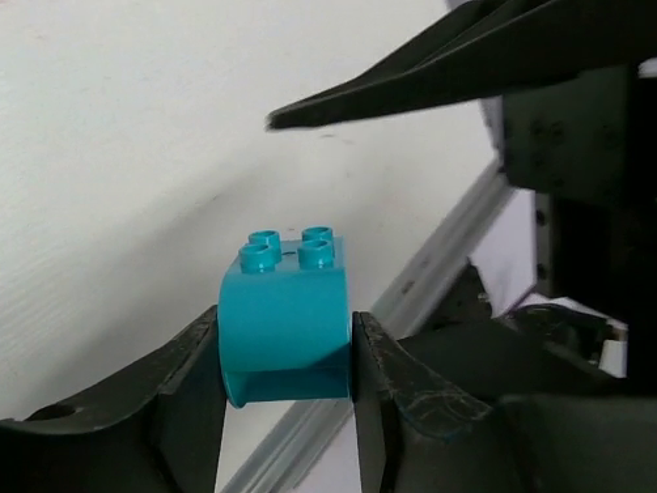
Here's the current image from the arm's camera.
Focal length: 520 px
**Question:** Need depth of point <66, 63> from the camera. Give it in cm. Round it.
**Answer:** 27 cm

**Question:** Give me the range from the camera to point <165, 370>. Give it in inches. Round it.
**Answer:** 4 in

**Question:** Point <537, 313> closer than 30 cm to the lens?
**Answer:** no

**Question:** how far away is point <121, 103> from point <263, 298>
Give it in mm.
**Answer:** 210 mm

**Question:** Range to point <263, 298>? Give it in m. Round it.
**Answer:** 0.13 m

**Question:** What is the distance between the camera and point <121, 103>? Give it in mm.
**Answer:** 288 mm

